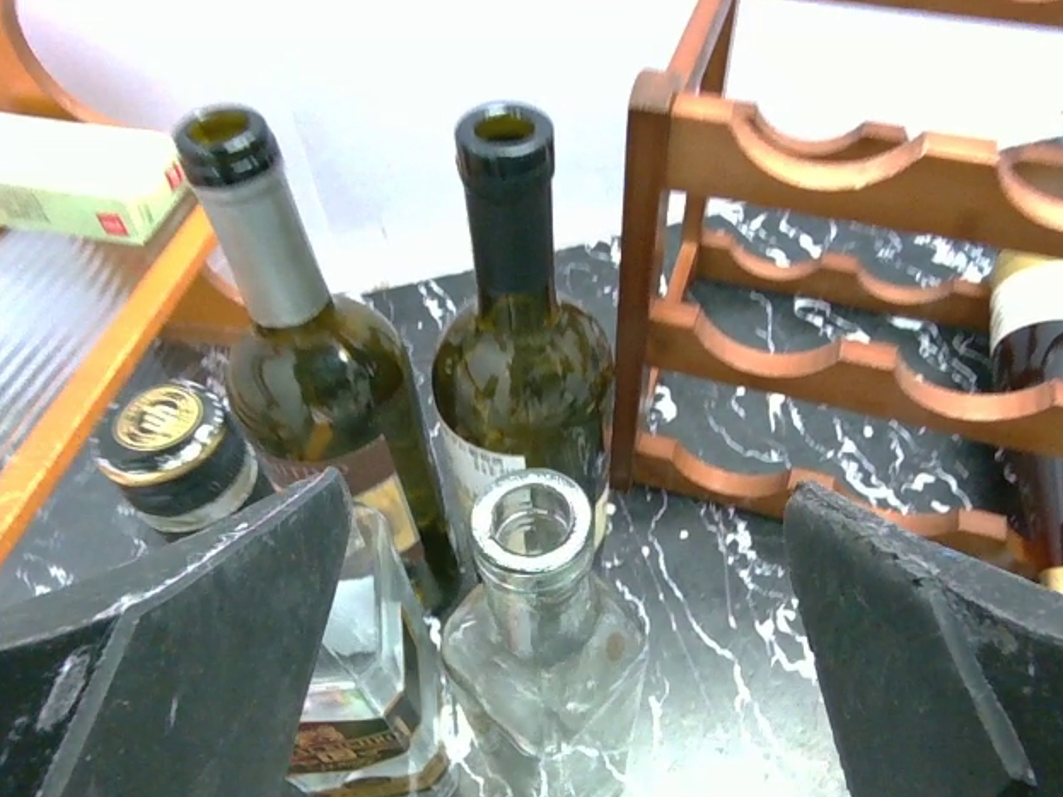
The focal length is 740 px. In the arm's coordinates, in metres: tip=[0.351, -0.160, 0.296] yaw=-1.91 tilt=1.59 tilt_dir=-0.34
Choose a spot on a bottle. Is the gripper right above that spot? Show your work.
Bottle: pixel (541, 642)
Going straight down, the gripper lands at: (560, 564)
Error right in the image ≈ -0.004 m
Error up in the image ≈ -0.006 m
Image right, in the arm's axes = (cos(yaw), sin(yaw)) = (cos(-1.91), sin(-1.91)) = (-0.333, -0.943)
Image up, in the arm's axes = (-sin(yaw), cos(yaw)) = (0.943, -0.333)
Move = error right · image right + error up · image up = -0.004 · (-0.333, -0.943) + (-0.006) · (0.943, -0.333) = (-0.004, 0.006) m
Goal = tip + move = (0.351, -0.160) + (-0.004, 0.006) = (0.347, -0.154) m
Distance to move = √((-0.004)² + 0.006²) = 0.007 m
Lined up (within 0.02 m)? 0.007 < 0.02, so yes
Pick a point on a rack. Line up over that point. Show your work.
Rack: pixel (934, 185)
Going straight down, the gripper lands at: (560, 564)
Error right in the image ≈ 0.135 m
Error up in the image ≈ 0.152 m
Image right, in the arm's axes = (cos(yaw), sin(yaw)) = (cos(-1.91), sin(-1.91)) = (-0.333, -0.943)
Image up, in the arm's axes = (-sin(yaw), cos(yaw)) = (0.943, -0.333)
Move = error right · image right + error up · image up = 0.135 · (-0.333, -0.943) + 0.152 · (0.943, -0.333) = (0.098, -0.178) m
Goal = tip + move = (0.351, -0.160) + (0.098, -0.178) = (0.449, -0.338) m
Distance to move = √(0.098² + (-0.178)²) = 0.203 m
Lined up to begin with (within 0.02 m)? 0.203 ≥ 0.02, so no
